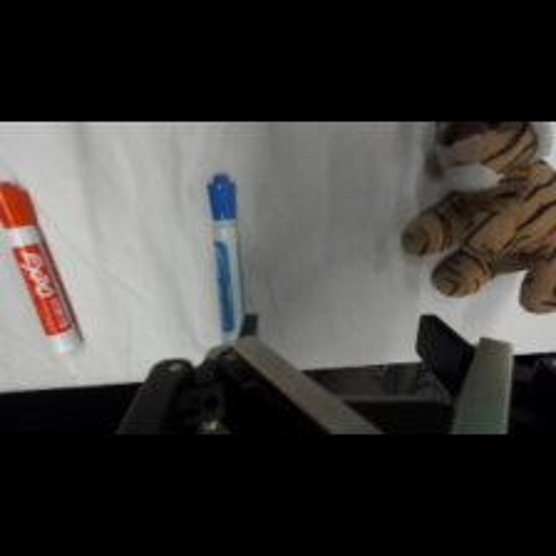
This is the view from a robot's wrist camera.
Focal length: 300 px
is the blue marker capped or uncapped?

The blue marker is capped.

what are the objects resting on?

They're on a white, slightly wrinkled surface.

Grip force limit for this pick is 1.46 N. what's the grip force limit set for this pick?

1.46 N

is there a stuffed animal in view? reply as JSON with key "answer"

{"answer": "yes"}

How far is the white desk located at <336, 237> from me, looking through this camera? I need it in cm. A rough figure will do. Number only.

23

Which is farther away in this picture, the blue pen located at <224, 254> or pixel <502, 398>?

blue pen located at <224, 254>

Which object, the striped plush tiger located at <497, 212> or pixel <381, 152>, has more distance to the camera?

pixel <381, 152>

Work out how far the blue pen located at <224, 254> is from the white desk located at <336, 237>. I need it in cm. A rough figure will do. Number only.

9

